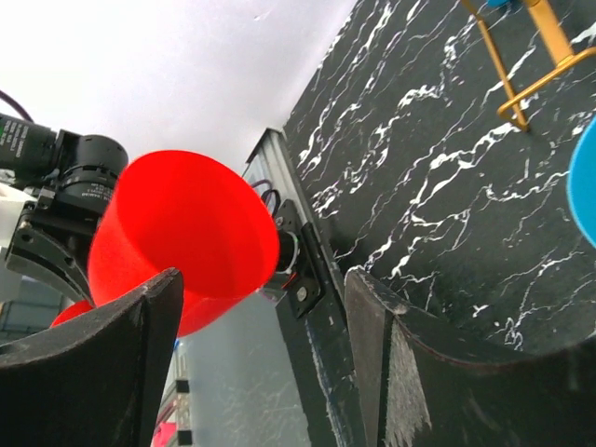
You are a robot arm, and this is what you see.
the surface at (17, 194) depth (from camera): 291 millimeters.
depth at the surface at (6, 162): 319 millimeters.
3D distance between the surface at (357, 143) and the surface at (6, 162): 402 millimeters.
closest between the surface at (277, 348) and the surface at (286, 67): The surface at (277, 348).
